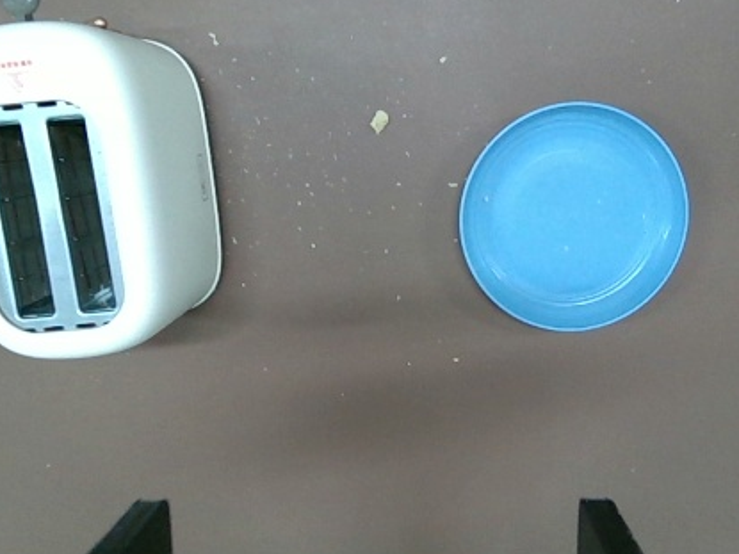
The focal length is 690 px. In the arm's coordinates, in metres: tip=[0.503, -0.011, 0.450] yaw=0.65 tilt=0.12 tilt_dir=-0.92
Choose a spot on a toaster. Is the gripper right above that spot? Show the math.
Toaster: at (84, 227)
Where the gripper would land: (409, 218)
Error right in the image: about -0.223 m
Error up in the image: about 0.019 m
Image right, in the arm's axes = (cos(yaw), sin(yaw)) = (cos(0.65), sin(0.65)) = (0.796, 0.605)
Image up, in the arm's axes = (-sin(yaw), cos(yaw)) = (-0.605, 0.796)
Move = error right * image right + error up * image up = -0.223 * (0.796, 0.605) + 0.019 * (-0.605, 0.796) = (-0.189, -0.120) m
Goal = tip + move = (0.503, -0.011) + (-0.189, -0.120) = (0.314, -0.131) m
Length of the move = sqrt((-0.189)^2 + (-0.120)^2) = 0.224 m
Lined up (within 0.02 m)? 0.224 >= 0.02, so no
